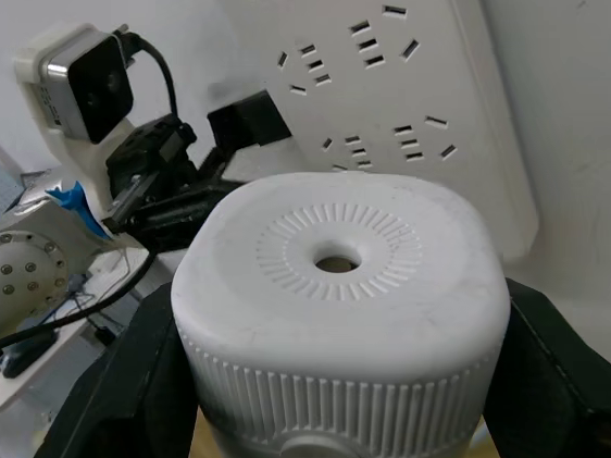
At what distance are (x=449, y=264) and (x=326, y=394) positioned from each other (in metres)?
0.030

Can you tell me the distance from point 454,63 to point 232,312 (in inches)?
4.67

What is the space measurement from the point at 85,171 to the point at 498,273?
0.204 m

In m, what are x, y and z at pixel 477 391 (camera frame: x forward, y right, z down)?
(0.065, 0.027, 0.025)

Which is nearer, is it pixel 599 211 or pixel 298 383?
pixel 298 383

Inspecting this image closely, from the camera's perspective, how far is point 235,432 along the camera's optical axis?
0.231 ft

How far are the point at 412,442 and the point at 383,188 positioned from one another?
0.052 metres

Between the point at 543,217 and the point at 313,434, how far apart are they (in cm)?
17.1

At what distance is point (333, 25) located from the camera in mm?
152

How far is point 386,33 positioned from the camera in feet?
0.475

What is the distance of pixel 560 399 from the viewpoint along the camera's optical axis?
0.061m

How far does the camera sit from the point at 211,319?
64 mm

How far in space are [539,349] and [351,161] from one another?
137 mm

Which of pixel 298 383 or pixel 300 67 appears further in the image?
pixel 300 67

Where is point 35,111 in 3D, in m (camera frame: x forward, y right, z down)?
(0.194, -0.126, -0.055)

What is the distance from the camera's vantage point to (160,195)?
219mm

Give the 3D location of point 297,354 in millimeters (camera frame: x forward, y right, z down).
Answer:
(60, -1, 18)

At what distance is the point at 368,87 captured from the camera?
16.3 centimetres

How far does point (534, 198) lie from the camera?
0.186 meters

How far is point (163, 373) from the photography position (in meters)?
0.066
